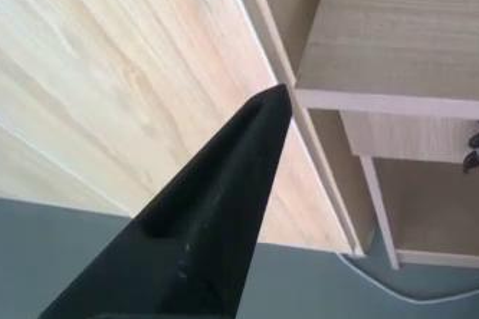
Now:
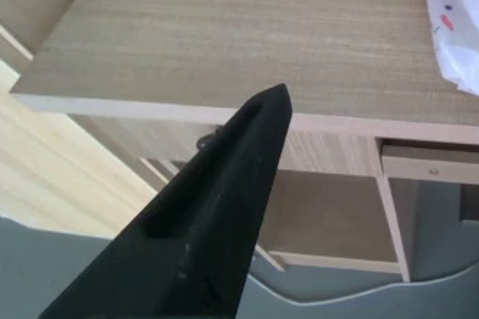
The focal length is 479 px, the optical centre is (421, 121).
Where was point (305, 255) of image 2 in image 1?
[431, 253]
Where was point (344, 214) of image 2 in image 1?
[465, 212]
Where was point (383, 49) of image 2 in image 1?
out of view
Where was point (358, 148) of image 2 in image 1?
out of view
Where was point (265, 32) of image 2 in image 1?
out of view
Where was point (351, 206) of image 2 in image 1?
[471, 204]
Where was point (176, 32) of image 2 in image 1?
[440, 27]
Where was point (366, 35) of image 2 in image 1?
out of view
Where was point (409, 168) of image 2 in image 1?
out of view
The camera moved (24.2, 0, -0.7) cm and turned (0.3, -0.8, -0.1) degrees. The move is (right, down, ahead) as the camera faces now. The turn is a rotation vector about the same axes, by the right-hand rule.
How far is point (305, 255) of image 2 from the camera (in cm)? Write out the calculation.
Same point in image 1: (431, 253)
Lens distortion: small
Corrected for the turn = (431, 253) rotated by (-0.3, 0.8, 0.1) degrees = (437, 256)
Shift in x = 437 - 305 = 132 px
Pixels from centre = 437 - 421 = 16 px
Depth = (focal length * move right - pixels from centre * move ahead) / shift = (479 * 24.2 - 16 * (-0.7)) / 132 = (11591.8 - (-11.2)) / 132 = 11603 / 132 = 87.9 cm
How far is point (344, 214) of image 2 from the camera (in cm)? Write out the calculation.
Same point in image 1: (465, 212)
Lens distortion: small
Corrected for the turn = (465, 212) rotated by (-0.3, 0.8, 0.1) degrees = (472, 215)
Shift in x = 472 - 344 = 128 px
Pixels from centre = 472 - 421 = 51 px
Depth = (focal length * move right - pixels from centre * move ahead) / shift = (479 * 24.2 - 51 * (-0.7)) / 128 = (11591.8 - (-35.7)) / 128 = 11627.5 / 128 = 90.8 cm
